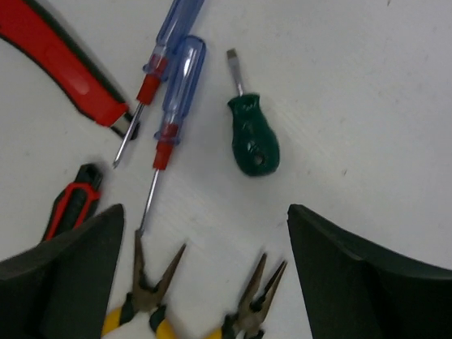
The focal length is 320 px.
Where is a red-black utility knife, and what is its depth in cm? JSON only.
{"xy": [10, 14], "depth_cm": 23.0}
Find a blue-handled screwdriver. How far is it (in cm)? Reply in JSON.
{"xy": [191, 53], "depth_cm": 23.1}
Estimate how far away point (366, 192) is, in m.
0.253
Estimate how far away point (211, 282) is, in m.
0.273
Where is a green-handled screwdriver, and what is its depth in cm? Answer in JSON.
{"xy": [254, 143], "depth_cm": 22.4}
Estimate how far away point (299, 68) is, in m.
0.242
